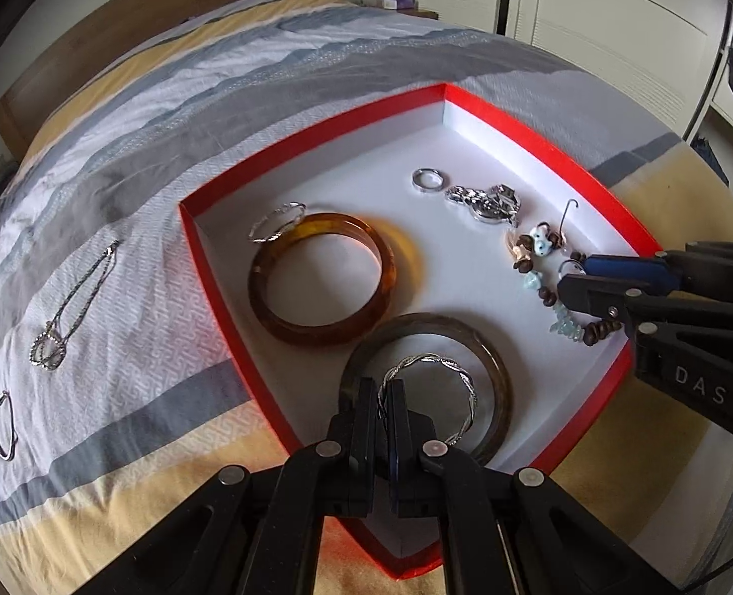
> What's the distance to the surface at [267, 300] from the camera position? In centimeters, please.
15.1 cm
> The surface at [634, 414] to the surface at [267, 300], how far? In centimeters, please.
19.9 cm
> Camera-to-surface at [552, 288] range? In centimeters, please.
14.5 cm
> 8 cm — is the surface at [207, 278] closer than that to the camera?
no
> From the camera's viewpoint, is the surface at [634, 414] closer in than the surface at [351, 179]?
yes
